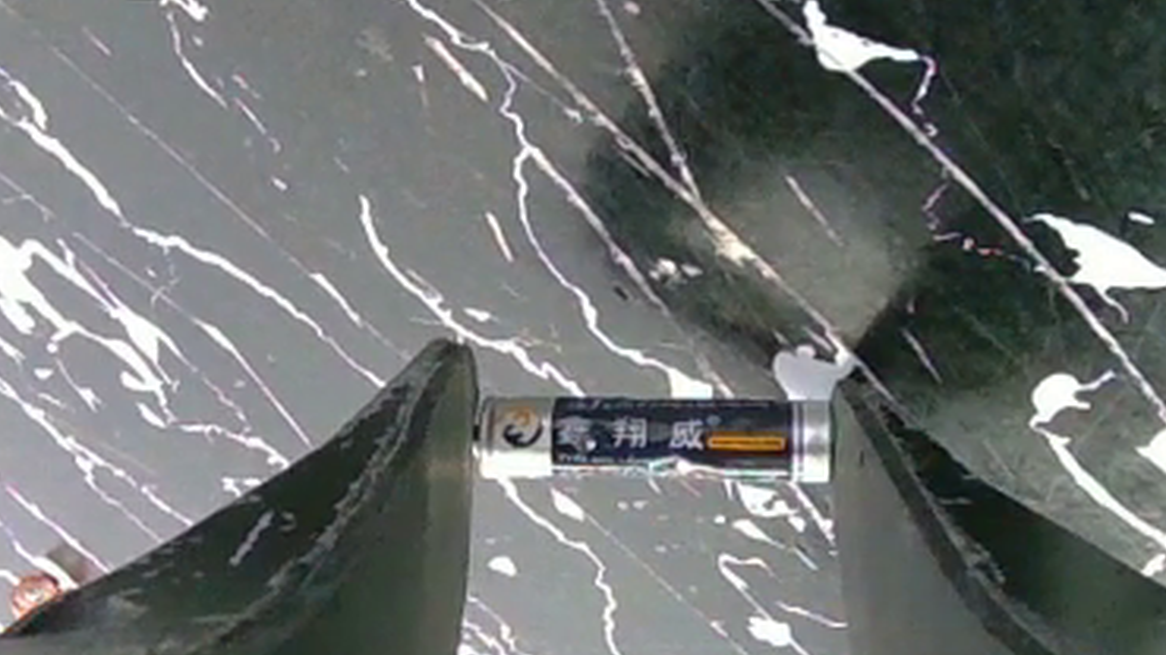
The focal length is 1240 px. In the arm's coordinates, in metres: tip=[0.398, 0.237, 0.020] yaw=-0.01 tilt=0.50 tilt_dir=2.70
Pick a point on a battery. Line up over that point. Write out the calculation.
Battery: pixel (531, 436)
Going straight down, the gripper lands at: (672, 422)
Gap right in the image ≈ -0.015 m
Gap up in the image ≈ -0.001 m
Image right, in the arm's axes = (cos(yaw), sin(yaw)) = (cos(-0.01), sin(-0.01)) = (1.000, -0.010)
Image up, in the arm's axes = (-sin(yaw), cos(yaw)) = (0.010, 1.000)
Move = gap right * image right + gap up * image up = -0.015 * (1.000, -0.010) + (-0.001) * (0.010, 1.000) = (-0.015, -0.001) m
New position = tip + move = (0.398, 0.237) + (-0.015, -0.001) = (0.383, 0.236) m
Distance to move = sqrt((-0.015)^2 + (-0.001)^2) = 0.015 m
Lined up before moving (within 0.02 m)? 0.015 < 0.02, so yes
